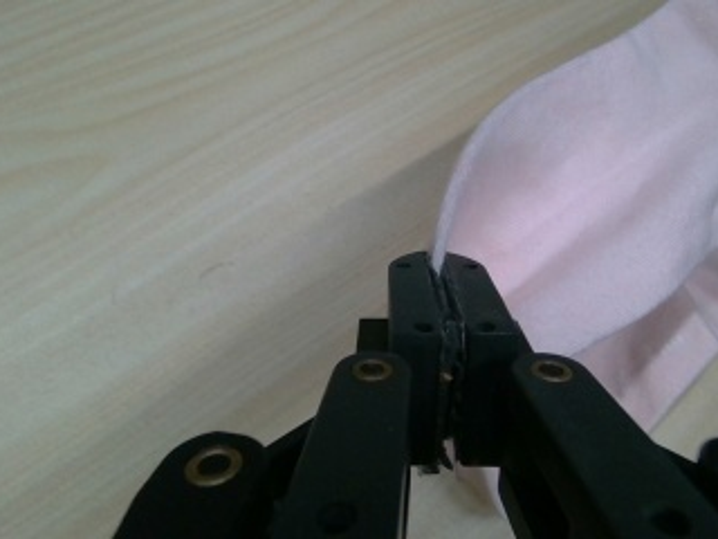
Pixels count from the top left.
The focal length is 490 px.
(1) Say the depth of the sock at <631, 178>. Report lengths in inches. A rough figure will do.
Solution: The estimated depth of the sock at <631, 178> from the camera is 5 inches.
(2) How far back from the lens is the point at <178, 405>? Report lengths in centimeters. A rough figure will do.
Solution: Along the camera's viewing axis, the point at <178, 405> is 16 centimeters out.
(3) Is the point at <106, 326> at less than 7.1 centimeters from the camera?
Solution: No.
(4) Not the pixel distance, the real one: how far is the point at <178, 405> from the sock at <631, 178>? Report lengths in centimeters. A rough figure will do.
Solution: The distance separating the point at <178, 405> and the sock at <631, 178> is roughly 15 centimeters.
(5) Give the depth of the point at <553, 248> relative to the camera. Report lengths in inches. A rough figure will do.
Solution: The camera is separated from the point at <553, 248> by 5 inches.
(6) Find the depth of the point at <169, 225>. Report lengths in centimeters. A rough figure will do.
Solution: The estimated depth of the point at <169, 225> from the camera is 18 centimeters.
